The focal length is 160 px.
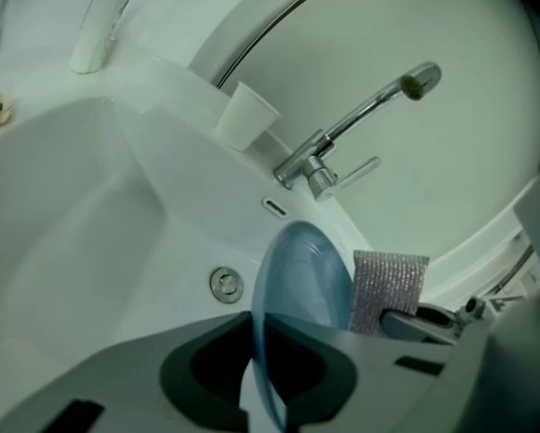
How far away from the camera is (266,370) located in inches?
3.04

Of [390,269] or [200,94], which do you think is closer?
[390,269]

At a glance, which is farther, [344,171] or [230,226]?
[344,171]

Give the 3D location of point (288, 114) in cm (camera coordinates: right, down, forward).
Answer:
(5.1, -26.4, 38.2)

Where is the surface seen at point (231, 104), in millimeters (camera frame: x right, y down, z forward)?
(-46, -148, 183)

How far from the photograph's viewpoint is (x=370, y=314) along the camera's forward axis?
15.7 cm

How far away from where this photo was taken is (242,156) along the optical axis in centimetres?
22.1

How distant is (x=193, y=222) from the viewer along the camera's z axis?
24.3 cm

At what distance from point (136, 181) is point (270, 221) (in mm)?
222

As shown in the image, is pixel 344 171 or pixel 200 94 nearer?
pixel 200 94

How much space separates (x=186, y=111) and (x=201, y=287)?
0.26 m

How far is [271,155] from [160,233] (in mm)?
233

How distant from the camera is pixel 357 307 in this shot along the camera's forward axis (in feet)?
0.53

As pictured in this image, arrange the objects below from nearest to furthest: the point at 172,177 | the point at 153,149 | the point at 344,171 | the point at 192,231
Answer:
the point at 153,149, the point at 172,177, the point at 192,231, the point at 344,171

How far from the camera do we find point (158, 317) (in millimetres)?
148

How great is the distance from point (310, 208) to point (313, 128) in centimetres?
23.6

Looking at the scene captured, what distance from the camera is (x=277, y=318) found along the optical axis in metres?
0.09

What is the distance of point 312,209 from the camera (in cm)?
33.6

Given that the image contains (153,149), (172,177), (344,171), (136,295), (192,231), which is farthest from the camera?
(344,171)

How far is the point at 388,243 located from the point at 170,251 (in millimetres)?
845

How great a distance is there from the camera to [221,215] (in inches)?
9.79

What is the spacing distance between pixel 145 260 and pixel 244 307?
177 millimetres

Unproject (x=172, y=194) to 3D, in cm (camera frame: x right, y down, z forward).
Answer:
(-14.6, -3.6, 21.3)
